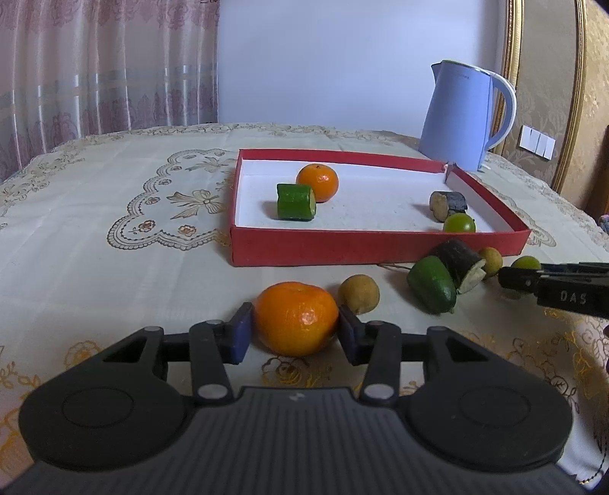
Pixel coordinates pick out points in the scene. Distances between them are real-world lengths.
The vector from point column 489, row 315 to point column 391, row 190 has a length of 21.6 cm.
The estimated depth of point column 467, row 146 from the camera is 49.1 cm.
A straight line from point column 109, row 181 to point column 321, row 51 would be 103.2 cm long.
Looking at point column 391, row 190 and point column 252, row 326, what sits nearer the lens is point column 252, row 326.
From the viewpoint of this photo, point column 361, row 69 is 98.4 cm away.
